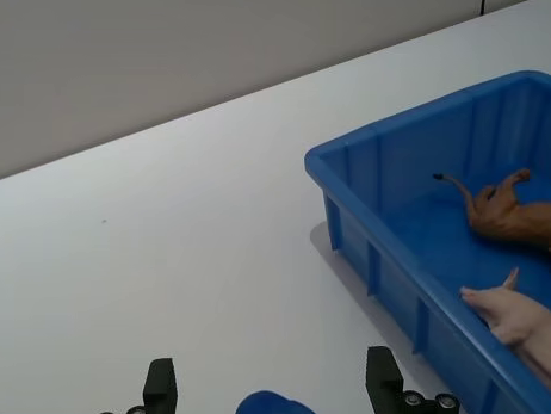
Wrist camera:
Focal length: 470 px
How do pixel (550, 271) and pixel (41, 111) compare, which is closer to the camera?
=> The nearer one is pixel (550, 271).
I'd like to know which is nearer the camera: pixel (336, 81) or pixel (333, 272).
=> I'd say pixel (333, 272).
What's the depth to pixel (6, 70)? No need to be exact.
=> 16 in.
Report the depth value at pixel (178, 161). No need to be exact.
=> I'd estimate 17 in.
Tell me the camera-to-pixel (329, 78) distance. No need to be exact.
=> Somewhere near 20 in.
